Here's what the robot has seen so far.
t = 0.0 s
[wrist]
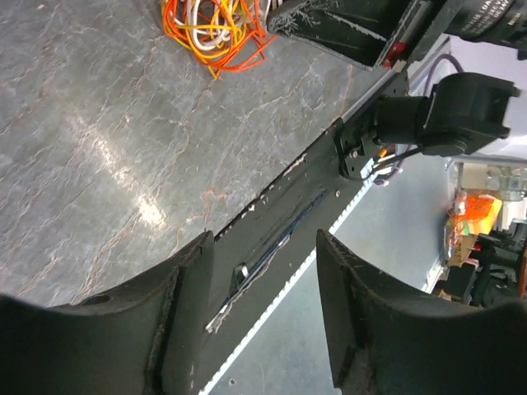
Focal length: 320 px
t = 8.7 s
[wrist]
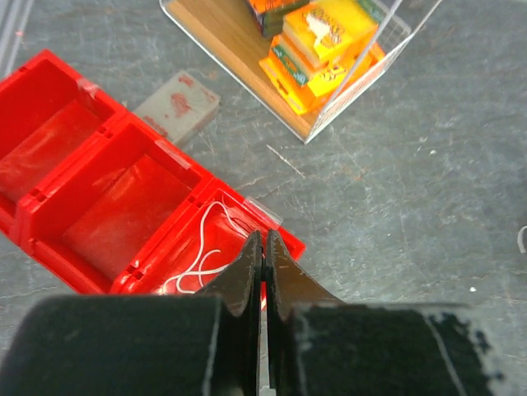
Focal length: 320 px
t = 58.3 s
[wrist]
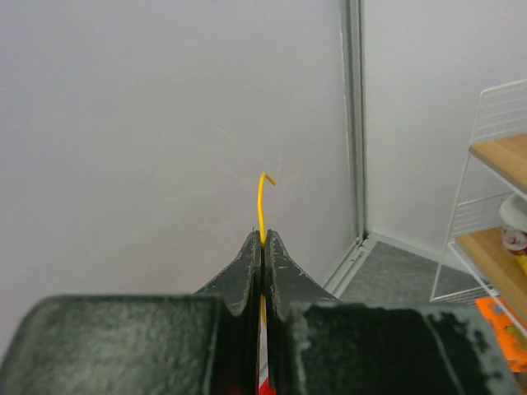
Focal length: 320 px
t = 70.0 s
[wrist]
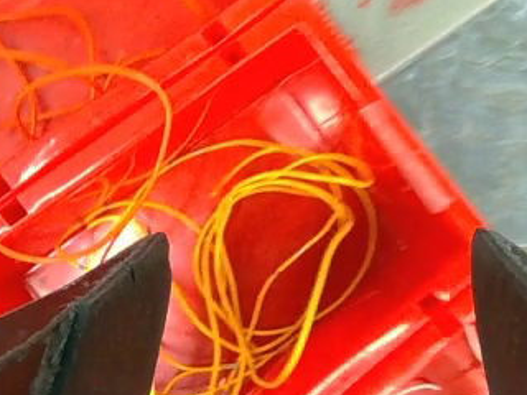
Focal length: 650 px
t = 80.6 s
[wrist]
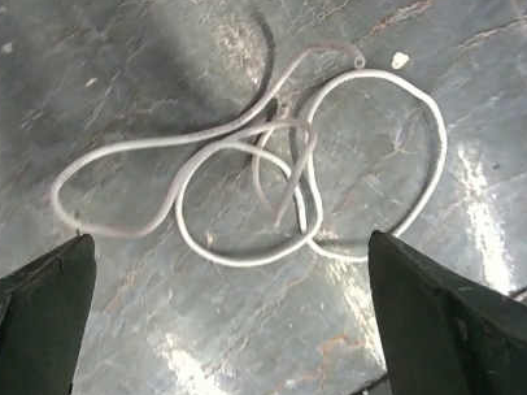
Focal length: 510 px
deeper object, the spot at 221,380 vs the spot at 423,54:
the spot at 221,380
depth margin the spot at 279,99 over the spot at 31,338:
8.2 centimeters
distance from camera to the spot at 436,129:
21.2 centimeters
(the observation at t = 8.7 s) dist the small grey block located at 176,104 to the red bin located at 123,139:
9.6 centimeters
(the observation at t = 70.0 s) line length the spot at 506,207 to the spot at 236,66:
16.2 centimeters
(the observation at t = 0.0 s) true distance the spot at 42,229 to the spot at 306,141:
25.7 centimeters
